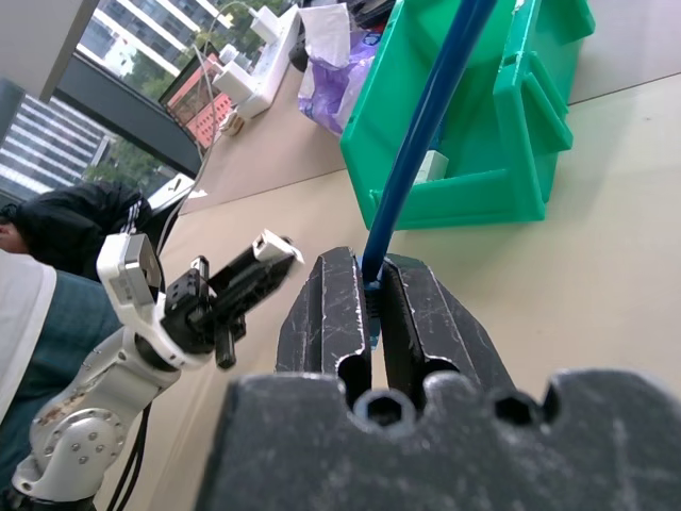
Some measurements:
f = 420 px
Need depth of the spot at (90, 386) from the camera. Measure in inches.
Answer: 12.4 in.
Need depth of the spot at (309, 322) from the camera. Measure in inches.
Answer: 2.8 in.
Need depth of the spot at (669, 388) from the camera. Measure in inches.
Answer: 6.3 in.
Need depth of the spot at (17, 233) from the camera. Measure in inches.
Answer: 47.7 in.
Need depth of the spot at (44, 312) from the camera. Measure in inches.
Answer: 26.6 in.
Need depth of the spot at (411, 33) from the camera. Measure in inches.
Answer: 11.9 in.
